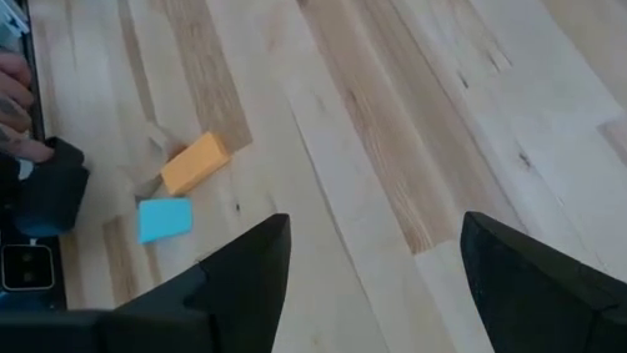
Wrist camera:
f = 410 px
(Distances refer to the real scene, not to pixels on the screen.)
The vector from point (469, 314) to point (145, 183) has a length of 30.1 centimetres.
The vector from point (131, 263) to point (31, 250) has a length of 9.5 centimetres.
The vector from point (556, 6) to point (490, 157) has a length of 13.1 centimetres.
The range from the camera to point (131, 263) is 38.4 centimetres.
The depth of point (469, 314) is 27.2 centimetres.
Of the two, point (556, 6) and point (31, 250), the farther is point (31, 250).
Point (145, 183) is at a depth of 38.9 centimetres.
